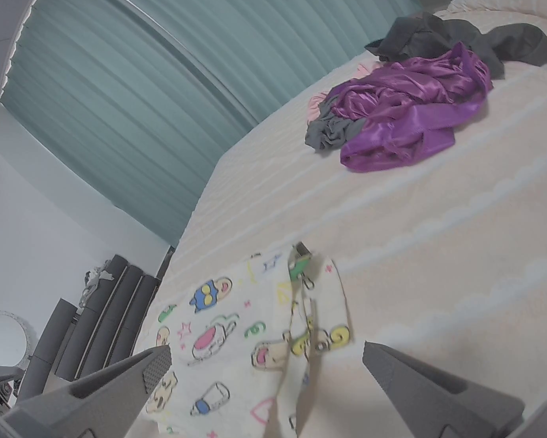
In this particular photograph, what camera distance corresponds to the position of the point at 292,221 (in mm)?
290

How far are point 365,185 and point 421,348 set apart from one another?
18.6cm

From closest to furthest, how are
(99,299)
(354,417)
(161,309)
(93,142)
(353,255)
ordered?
(354,417) → (353,255) → (161,309) → (99,299) → (93,142)

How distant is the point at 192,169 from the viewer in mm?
1730

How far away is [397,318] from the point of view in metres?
0.123

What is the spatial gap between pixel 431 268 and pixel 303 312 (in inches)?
4.23

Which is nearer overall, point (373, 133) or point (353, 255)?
point (353, 255)

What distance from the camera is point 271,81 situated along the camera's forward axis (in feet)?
4.325

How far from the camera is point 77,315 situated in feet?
3.619

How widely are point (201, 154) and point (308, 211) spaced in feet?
5.300

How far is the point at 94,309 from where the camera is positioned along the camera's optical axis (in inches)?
46.52

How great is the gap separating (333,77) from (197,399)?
3.673ft

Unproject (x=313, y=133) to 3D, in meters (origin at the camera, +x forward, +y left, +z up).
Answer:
(0.321, -0.065, 0.138)

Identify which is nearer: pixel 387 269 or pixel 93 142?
pixel 387 269

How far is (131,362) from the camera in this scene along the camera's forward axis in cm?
5.6

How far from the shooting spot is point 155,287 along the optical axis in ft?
5.839

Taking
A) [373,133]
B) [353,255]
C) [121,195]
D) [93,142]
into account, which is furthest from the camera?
[121,195]

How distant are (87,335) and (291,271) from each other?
6.048 ft

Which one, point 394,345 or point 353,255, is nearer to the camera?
point 394,345

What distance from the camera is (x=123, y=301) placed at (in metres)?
1.413

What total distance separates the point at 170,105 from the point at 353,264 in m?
1.740

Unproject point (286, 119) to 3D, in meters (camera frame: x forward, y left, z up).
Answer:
(0.788, -0.056, 0.399)

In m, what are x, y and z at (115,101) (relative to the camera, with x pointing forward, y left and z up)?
(1.281, 1.250, 1.001)
